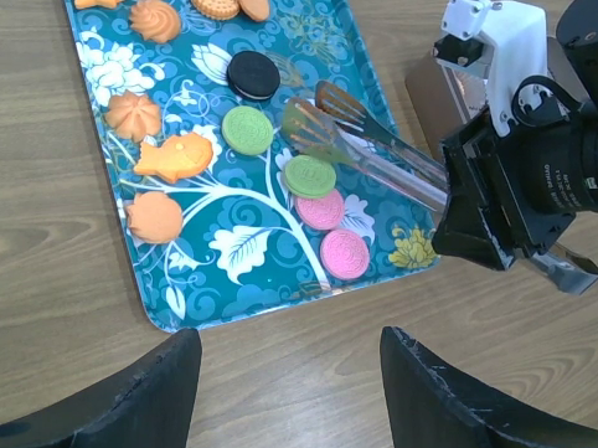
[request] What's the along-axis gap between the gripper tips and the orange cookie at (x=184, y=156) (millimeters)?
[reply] Roughly 230 mm
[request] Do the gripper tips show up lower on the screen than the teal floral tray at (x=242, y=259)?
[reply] Yes
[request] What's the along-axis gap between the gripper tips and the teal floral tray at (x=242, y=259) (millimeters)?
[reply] Roughly 174 mm
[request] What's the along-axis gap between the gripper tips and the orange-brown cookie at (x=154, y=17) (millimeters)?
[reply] Roughly 340 mm
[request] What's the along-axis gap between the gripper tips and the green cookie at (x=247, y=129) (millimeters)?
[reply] Roughly 276 mm
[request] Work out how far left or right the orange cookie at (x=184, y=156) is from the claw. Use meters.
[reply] 0.082 m to the left
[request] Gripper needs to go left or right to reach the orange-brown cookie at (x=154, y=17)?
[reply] Left
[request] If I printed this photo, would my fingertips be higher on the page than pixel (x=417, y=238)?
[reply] No
